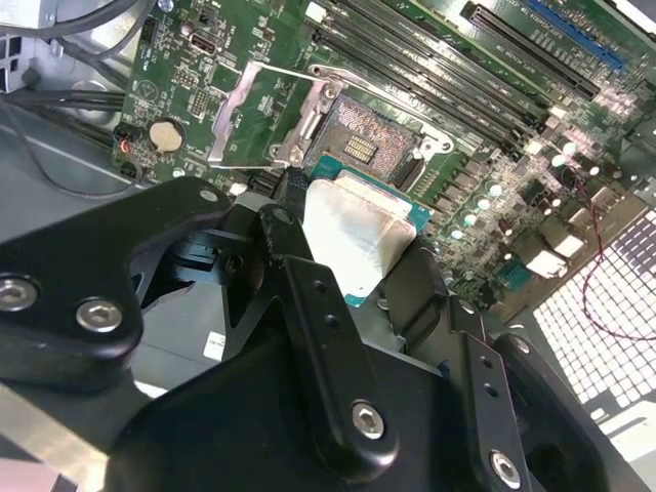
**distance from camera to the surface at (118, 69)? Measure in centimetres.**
25.2

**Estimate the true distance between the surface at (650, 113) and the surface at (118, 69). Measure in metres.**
0.328

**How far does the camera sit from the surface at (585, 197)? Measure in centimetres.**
26.6

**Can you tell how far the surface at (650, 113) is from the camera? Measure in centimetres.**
24.4

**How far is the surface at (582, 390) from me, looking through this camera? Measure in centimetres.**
23.5

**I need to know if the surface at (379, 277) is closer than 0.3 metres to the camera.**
yes

